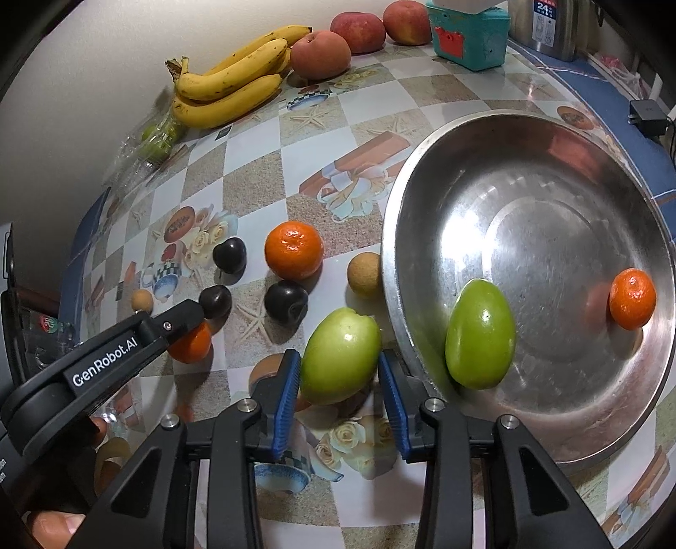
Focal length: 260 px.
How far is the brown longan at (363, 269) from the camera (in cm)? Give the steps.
Actual size ~ 2.7 cm
Edges: (362, 252), (366, 300)
Apparent size = sqrt((366 - 362)**2 + (300 - 252)**2) = 48 px
Depth = focal length * actual size / apparent size = 260 * 2.7 / 48 = 14.6 cm
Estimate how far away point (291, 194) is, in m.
0.20
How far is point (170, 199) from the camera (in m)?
0.26
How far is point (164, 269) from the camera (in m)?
0.23
